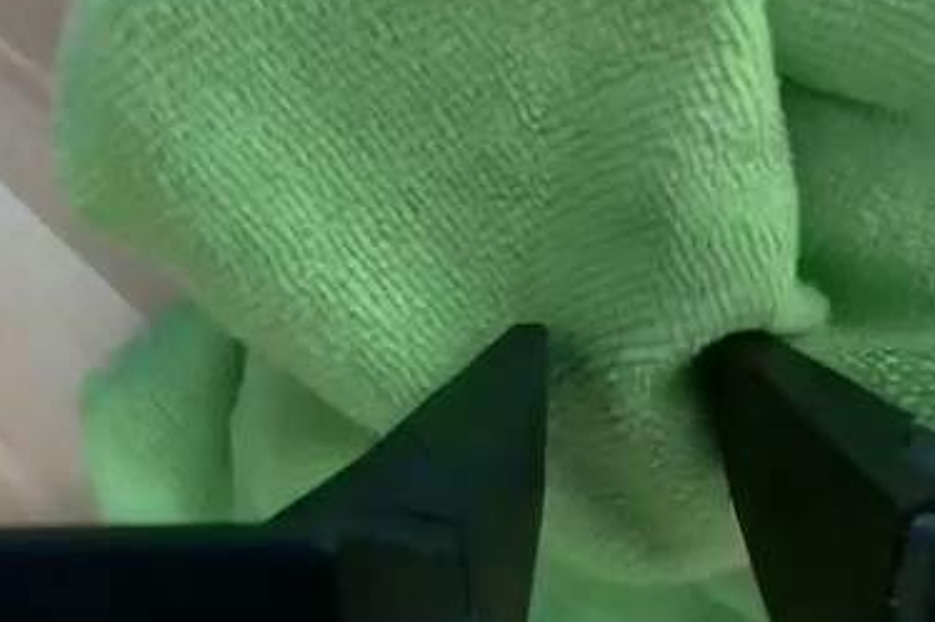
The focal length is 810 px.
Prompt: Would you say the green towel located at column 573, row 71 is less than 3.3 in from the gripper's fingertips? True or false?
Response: true

